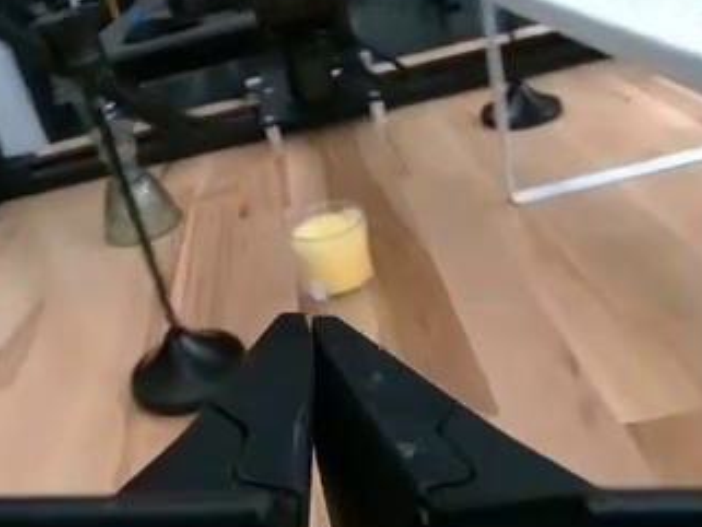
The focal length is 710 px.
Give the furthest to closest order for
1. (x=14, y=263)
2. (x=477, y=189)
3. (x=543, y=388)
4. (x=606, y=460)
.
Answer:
(x=14, y=263) → (x=477, y=189) → (x=543, y=388) → (x=606, y=460)

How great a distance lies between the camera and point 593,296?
400 millimetres

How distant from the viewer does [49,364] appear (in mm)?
437

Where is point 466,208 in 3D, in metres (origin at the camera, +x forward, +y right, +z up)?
(0.515, 0.079, 0.039)

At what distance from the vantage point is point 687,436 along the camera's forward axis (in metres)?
0.310

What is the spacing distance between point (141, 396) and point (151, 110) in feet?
1.283

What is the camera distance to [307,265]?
0.438 metres

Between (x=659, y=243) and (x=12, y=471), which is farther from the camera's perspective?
(x=659, y=243)

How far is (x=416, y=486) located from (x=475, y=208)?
460 millimetres

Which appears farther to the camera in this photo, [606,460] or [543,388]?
[543,388]

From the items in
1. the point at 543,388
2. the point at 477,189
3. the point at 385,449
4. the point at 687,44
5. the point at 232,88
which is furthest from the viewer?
the point at 232,88

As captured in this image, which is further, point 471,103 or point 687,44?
point 471,103

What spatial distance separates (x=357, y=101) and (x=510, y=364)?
415 mm

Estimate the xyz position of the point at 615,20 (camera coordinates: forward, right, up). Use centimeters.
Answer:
(28.8, 10.2, 9.5)

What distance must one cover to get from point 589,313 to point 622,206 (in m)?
0.119

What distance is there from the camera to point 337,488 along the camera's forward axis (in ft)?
0.289

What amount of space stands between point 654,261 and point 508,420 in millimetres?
148

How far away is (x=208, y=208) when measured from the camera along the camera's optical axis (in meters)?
0.602

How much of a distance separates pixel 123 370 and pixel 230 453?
14.79 inches

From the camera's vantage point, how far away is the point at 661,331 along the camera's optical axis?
0.367 metres

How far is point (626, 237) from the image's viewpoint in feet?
1.453

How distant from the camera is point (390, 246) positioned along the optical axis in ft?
1.601

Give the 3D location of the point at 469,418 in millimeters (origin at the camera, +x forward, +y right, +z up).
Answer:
(74, 11, -15)
